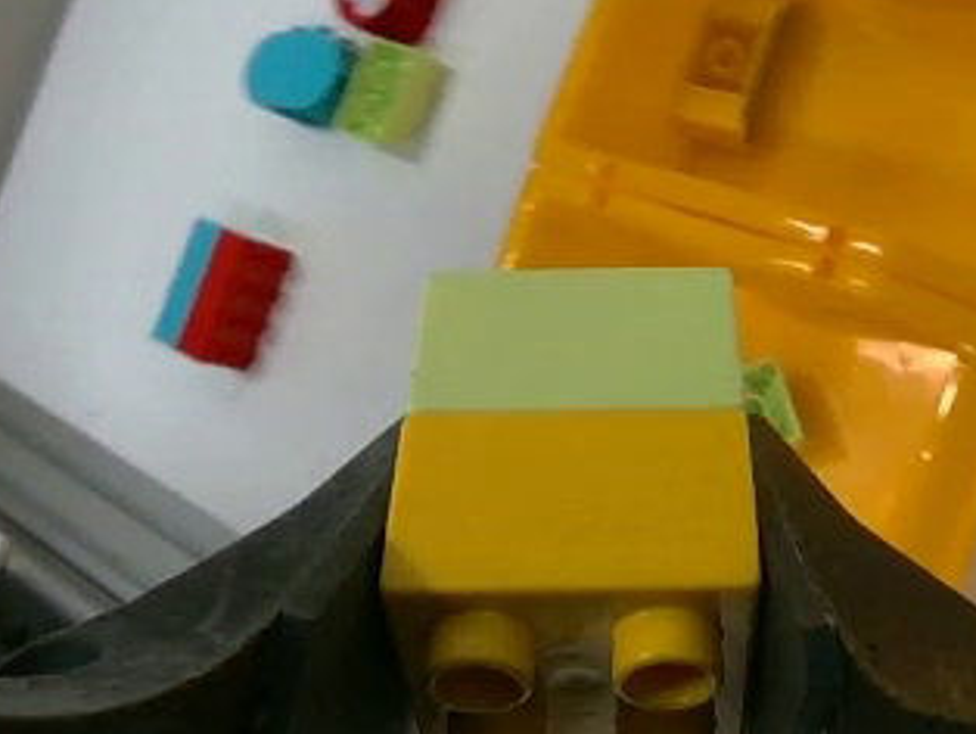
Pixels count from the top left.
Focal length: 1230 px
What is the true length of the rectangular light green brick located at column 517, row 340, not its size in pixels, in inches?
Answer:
1.2
